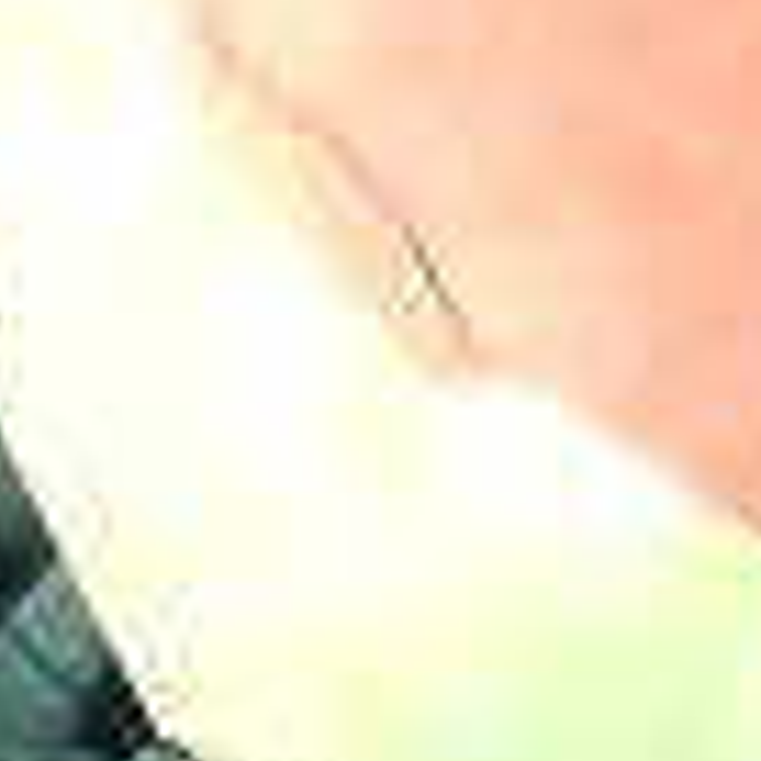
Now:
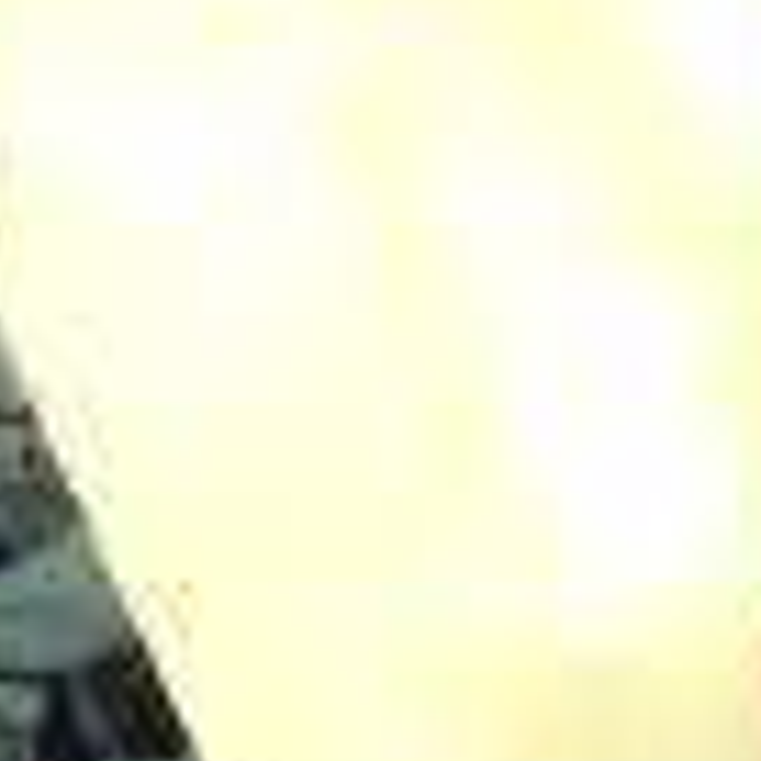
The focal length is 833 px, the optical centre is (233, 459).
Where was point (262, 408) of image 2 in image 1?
[12, 61]
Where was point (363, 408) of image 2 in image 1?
[69, 28]
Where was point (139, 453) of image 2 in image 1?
out of view
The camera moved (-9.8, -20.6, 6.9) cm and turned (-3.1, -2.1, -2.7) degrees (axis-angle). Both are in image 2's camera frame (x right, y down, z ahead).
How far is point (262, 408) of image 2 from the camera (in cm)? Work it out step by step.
Match in image 1: (12, 61)
Lens distortion: too large to triangulate
Depth by eye ≈ 31.1 cm
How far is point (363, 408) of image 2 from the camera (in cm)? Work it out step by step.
Match in image 1: (69, 28)
Lens distortion: too large to triangulate
Depth by eye ≈ 28.1 cm
